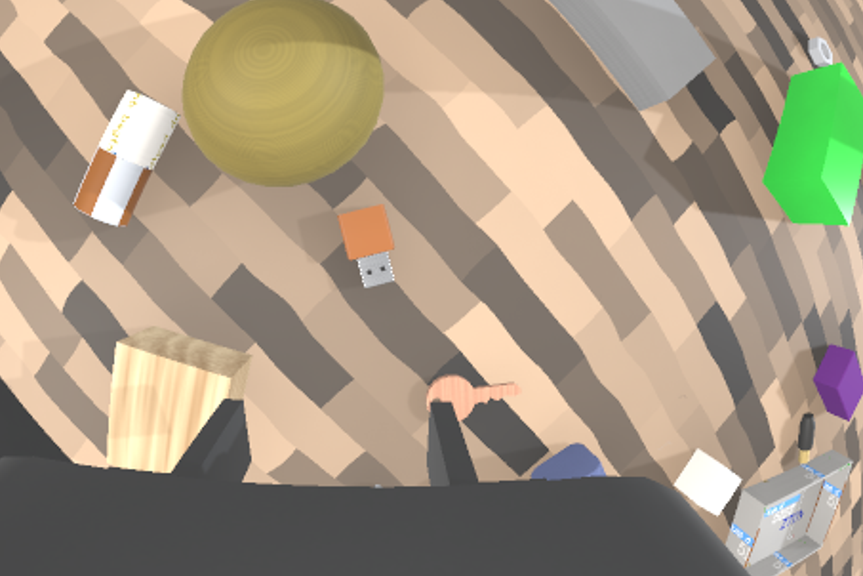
How far away along the pointing direction is the block @ (707, 483) from the gripper fingertips (cm)? Digits only. Answer: 5.3
Current distance from fingertips to the block @ (166, 395) (cm)? Digits only. Answer: 7.5
Compute the lateral displacement of the block @ (635, 33) from the center of the fingertips. Report lengths in cm. Digits only. Count right as positive. Answer: 12.0
